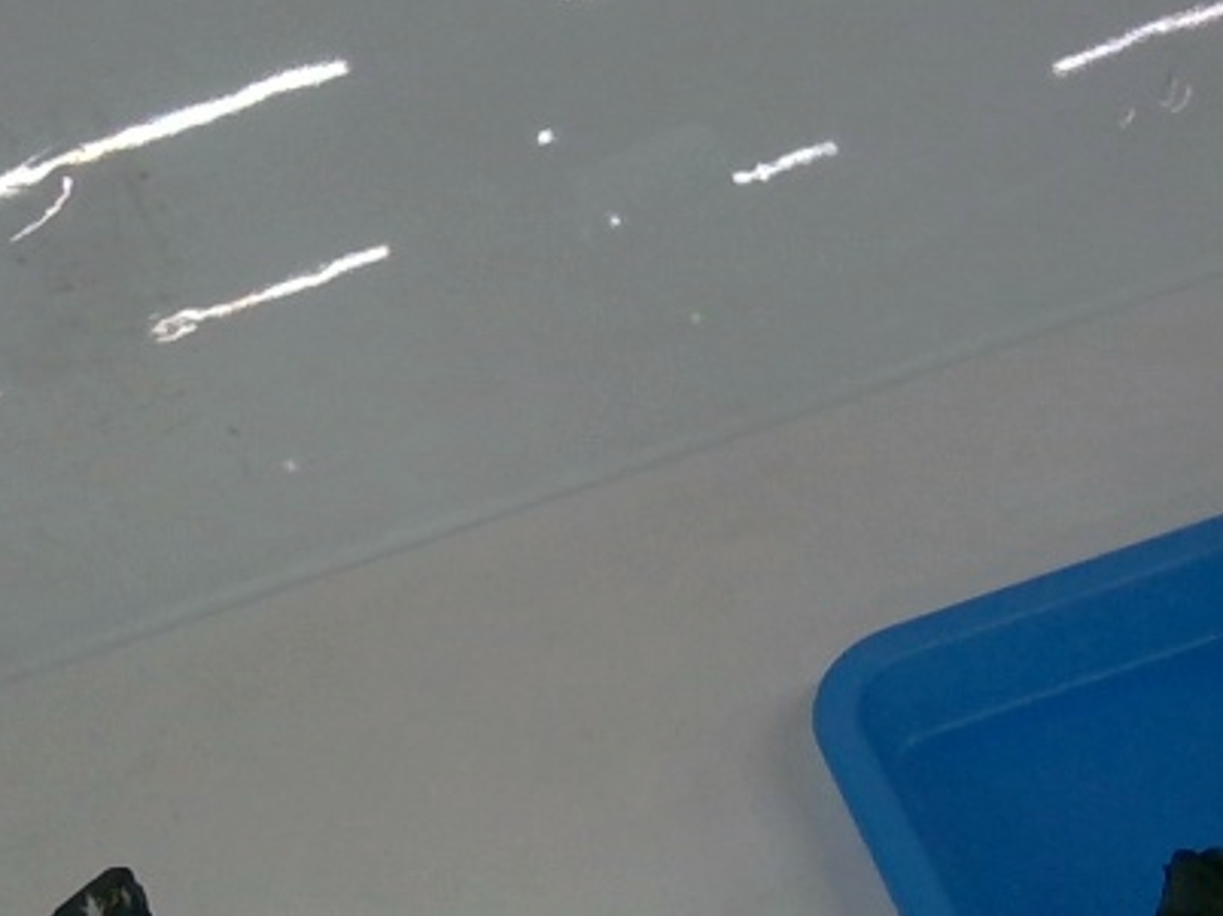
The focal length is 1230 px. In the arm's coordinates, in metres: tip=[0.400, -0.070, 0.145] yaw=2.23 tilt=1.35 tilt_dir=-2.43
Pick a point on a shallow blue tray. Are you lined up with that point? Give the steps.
Shallow blue tray: at (1142, 704)
Where the gripper would land if lowered straight down: below the image
Error right in the image ~ 0.118 m
Error up in the image ~ 0.197 m
Image right, in the arm's axes = (cos(yaw), sin(yaw)) = (cos(2.23), sin(2.23)) = (-0.612, 0.790)
Image up, in the arm's axes = (-sin(yaw), cos(yaw)) = (-0.790, -0.612)
Move = error right * image right + error up * image up = 0.118 * (-0.612, 0.790) + 0.197 * (-0.790, -0.612) = (-0.228, -0.027) m
Goal = tip + move = (0.400, -0.070) + (-0.228, -0.027) = (0.172, -0.097) m
Length of the move = sqrt((-0.228)**2 + (-0.027)**2) = 0.230 m
Lined up (within 0.02 m)? 0.230 >= 0.02, so no
